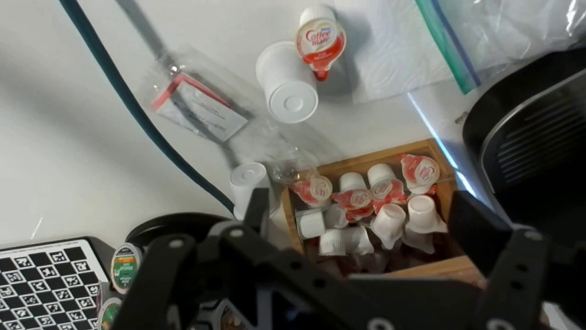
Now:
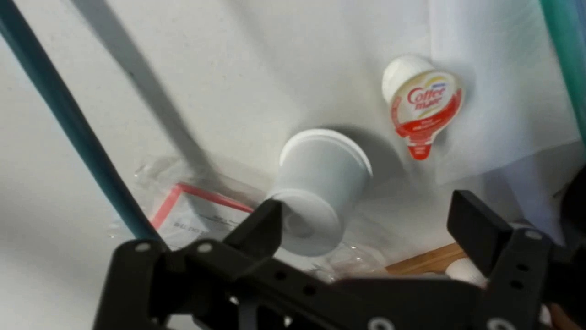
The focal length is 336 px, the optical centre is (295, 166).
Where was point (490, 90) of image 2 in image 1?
[383, 33]
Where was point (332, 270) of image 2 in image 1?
[279, 163]
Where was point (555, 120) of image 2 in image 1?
[443, 59]
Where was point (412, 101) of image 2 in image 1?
[309, 39]
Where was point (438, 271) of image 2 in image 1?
[362, 172]
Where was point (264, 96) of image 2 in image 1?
[215, 30]
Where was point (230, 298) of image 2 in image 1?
on the gripper
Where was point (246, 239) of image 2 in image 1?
on the gripper
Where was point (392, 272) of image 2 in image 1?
[325, 170]
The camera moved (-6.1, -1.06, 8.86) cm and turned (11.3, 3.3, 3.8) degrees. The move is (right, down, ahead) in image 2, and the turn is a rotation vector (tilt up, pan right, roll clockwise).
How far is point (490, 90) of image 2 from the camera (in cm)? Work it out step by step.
Same point in image 1: (383, 33)
Lens distortion: small
Corrected for the turn = (383, 33) rotated by (-11.3, -3.3, -3.8) degrees = (352, 102)
Disparity in x = 352 - 490 = -138 px
Pixels from centre = 352 - 295 = 57 px
Depth = (focal length * move right - pixels from centre * move ahead) / disparity = (336 * (-6.1) - 57 * 8.86) / (-138) = (-2049.6 - 505.02) / (-138) = -2554.62 / (-138) = 18.5 cm
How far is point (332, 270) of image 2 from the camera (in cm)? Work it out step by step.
Same point in image 1: (279, 163)
Lens distortion: small
Corrected for the turn = (279, 163) rotated by (-11.3, -3.3, -3.8) degrees = (261, 232)
Disparity in x = 261 - 332 = -71 px
Pixels from centre = 261 - 295 = -34 px
Depth = (focal length * move right - pixels from centre * move ahead) / disparity = (336 * (-6.1) - (-34) * 8.86) / (-71) = (-2049.6 - (-301.24)) / (-71) = -1748.36 / (-71) = 24.6 cm
